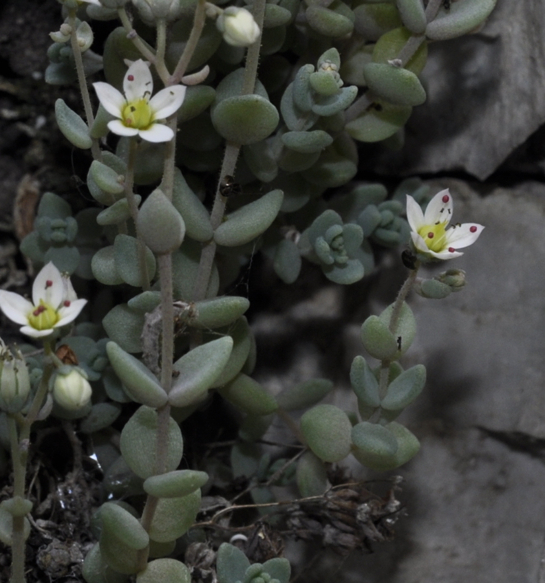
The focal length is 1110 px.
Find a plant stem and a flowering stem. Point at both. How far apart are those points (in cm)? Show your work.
Plant stem: at (135, 209), depth ≈ 12.8 cm
Flowering stem: at (215, 223), depth ≈ 13.8 cm
Difference in the image plane ≈ 0.9 cm
Depth difference = 13.8 - 12.8 = 1.0 cm
Distance = √(difference in the image plane² + depth difference²) = √(0.9² + 1.0²) = 1.3 cm
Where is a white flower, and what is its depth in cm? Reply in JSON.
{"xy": [140, 105], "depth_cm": 12.1}
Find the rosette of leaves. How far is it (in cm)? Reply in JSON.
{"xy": [53, 235], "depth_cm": 15.1}
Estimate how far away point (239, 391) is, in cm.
14.5
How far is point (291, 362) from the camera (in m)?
0.170
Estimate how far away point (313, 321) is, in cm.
17.1
